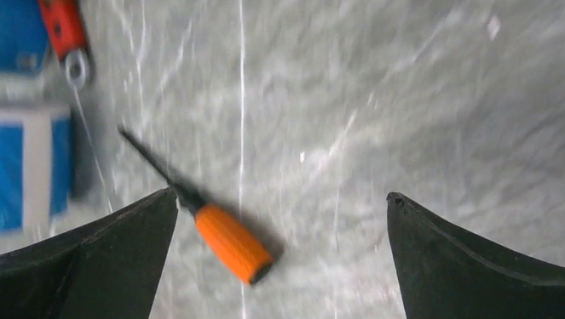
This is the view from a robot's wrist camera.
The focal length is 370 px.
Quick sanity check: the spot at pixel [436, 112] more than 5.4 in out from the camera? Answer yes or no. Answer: Yes
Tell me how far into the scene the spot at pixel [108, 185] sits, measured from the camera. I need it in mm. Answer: 350 mm
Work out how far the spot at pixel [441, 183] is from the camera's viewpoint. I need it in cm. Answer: 20.2 cm
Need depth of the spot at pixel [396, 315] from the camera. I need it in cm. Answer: 22.4 cm
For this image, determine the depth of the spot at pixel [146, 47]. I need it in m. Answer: 0.304 m
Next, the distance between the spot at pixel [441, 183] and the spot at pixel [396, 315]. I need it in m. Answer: 0.087 m
